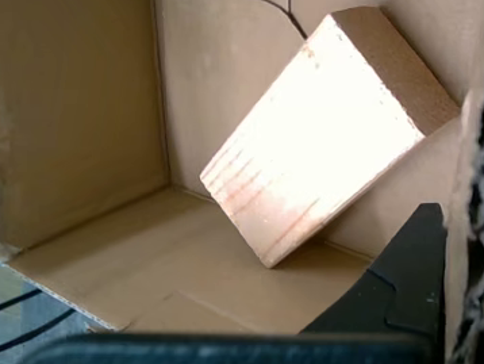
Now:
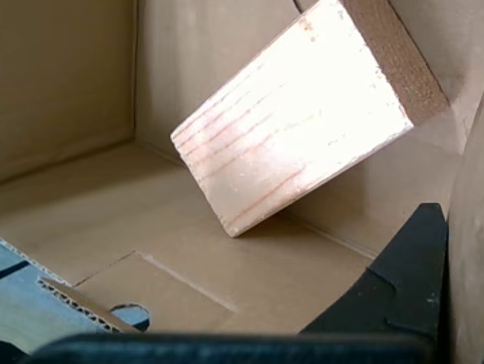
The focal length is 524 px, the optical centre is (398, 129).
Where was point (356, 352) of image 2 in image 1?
on the gripper
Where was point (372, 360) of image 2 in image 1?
on the gripper
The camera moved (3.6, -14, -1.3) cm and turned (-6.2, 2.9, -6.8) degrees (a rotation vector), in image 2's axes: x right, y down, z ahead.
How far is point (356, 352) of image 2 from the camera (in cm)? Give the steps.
Same point in image 1: it moves with the camera, so can't triangulate
Depth ≈ 3.4 cm
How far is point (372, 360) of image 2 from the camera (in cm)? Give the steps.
Same point in image 1: it moves with the camera, so can't triangulate
Depth ≈ 3.4 cm
